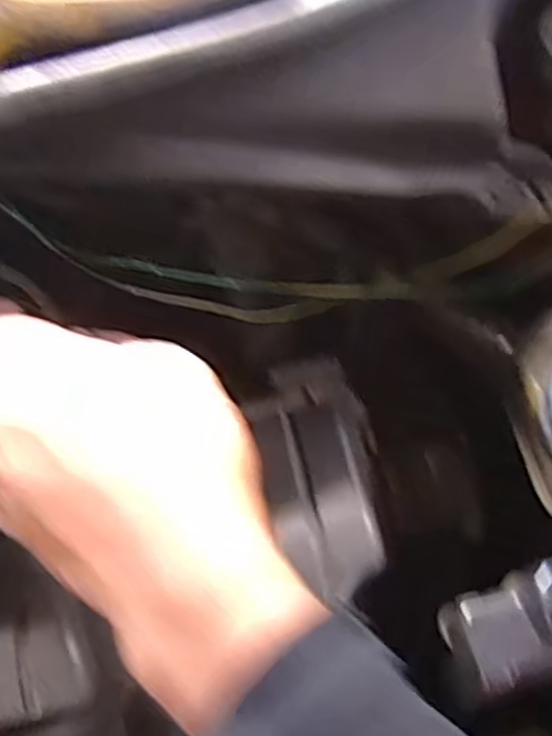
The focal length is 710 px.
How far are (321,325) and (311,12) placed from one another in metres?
0.178

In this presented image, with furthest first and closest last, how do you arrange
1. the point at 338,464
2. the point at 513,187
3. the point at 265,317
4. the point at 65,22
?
the point at 265,317 → the point at 513,187 → the point at 338,464 → the point at 65,22

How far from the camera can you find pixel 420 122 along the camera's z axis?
347mm

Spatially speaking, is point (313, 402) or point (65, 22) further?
point (313, 402)

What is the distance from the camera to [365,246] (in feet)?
1.293

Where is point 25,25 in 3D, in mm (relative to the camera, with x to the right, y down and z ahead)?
(-72, -95, 227)

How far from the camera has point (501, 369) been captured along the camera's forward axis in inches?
12.59

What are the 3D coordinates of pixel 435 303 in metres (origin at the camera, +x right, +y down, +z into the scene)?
(0.075, -0.027, 0.338)

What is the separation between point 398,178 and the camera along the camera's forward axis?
349mm

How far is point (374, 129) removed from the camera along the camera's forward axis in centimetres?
34.2

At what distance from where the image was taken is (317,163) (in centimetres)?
34.0

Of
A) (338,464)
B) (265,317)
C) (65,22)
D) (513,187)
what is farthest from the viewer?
(265,317)

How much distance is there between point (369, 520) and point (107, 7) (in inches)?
7.74

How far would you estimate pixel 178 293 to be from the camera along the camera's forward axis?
1.363 feet

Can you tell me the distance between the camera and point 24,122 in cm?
23.4

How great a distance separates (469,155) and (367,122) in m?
0.054

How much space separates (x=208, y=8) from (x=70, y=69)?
1.84 inches

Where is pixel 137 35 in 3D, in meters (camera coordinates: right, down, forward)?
(-0.040, -0.096, 0.234)

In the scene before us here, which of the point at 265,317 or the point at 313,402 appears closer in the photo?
the point at 313,402

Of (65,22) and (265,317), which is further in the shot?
(265,317)

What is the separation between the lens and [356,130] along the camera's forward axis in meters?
0.340

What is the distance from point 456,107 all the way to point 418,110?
18 millimetres

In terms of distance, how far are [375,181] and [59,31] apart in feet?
0.528
